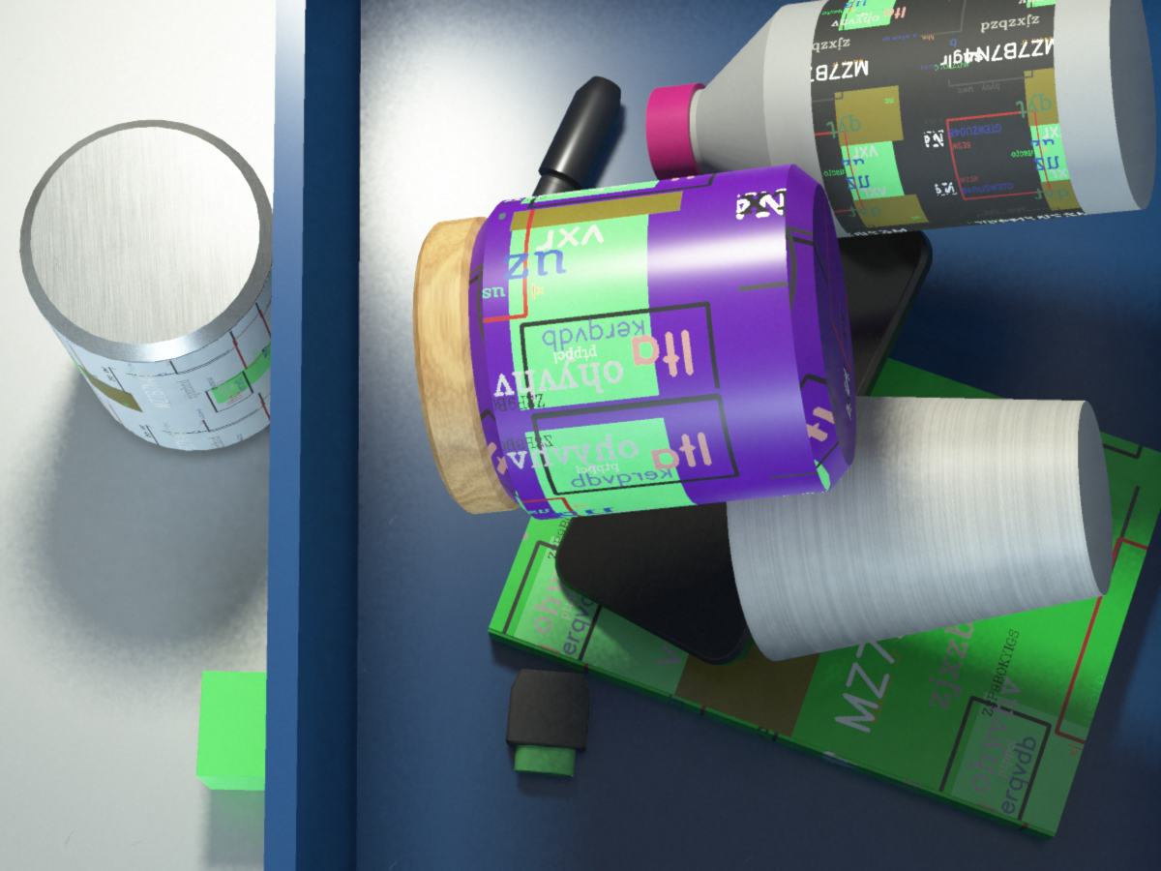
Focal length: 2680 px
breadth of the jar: 84 millimetres
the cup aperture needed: 65 millimetres
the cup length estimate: 109 millimetres
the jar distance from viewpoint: 666 millimetres
